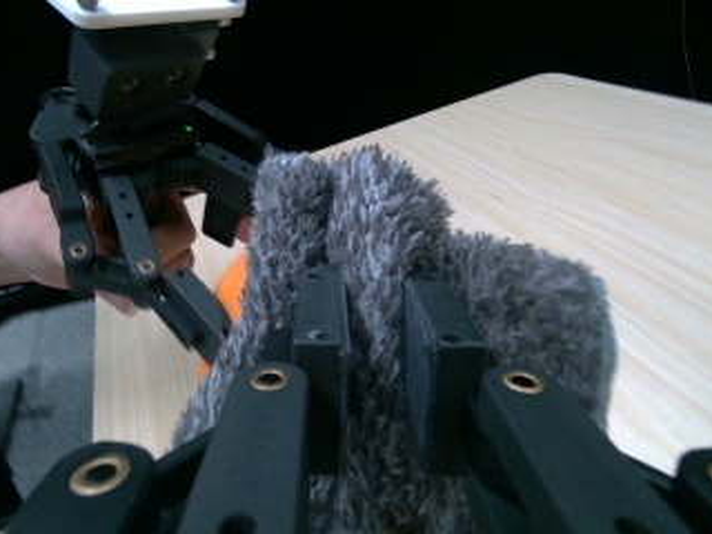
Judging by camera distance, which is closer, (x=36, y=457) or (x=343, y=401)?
(x=343, y=401)

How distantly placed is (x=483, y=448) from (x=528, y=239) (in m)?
0.32

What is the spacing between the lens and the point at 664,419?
236mm

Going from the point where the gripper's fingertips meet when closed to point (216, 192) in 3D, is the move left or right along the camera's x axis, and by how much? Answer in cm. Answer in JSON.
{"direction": "left", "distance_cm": 6.2}

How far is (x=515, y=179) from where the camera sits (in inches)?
17.46

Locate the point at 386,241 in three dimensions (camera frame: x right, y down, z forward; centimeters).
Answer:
(0.5, -0.5, 9.1)

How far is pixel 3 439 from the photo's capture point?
3.710 ft

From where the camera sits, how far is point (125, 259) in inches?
6.31

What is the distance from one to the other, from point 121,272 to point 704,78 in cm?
174.3

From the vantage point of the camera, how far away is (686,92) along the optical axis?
4.831 ft

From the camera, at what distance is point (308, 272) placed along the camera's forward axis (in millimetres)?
92

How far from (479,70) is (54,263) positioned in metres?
0.85

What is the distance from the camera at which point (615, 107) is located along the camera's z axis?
0.53 meters

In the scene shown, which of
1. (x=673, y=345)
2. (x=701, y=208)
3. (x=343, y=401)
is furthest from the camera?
(x=701, y=208)

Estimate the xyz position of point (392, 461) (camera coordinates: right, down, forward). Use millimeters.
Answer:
(6, 34, 84)

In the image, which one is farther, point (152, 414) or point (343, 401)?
point (152, 414)

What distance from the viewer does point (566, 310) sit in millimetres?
101

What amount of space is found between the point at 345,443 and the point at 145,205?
0.497 ft

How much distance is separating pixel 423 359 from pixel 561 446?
23 mm

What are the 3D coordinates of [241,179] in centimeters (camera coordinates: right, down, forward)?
(-4.9, -3.7, 20.3)

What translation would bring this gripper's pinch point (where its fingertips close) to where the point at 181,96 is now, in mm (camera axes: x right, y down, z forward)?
(-75, -80, 89)

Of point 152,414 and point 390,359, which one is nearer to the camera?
point 390,359

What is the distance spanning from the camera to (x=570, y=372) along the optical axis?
3.87 inches

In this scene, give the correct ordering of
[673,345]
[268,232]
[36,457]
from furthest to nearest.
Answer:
[36,457]
[673,345]
[268,232]

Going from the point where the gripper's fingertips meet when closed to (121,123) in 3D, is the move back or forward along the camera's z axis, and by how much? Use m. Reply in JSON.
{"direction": "forward", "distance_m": 0.075}

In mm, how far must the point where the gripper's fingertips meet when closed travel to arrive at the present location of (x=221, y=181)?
117

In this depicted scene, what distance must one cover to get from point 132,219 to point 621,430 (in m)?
0.23
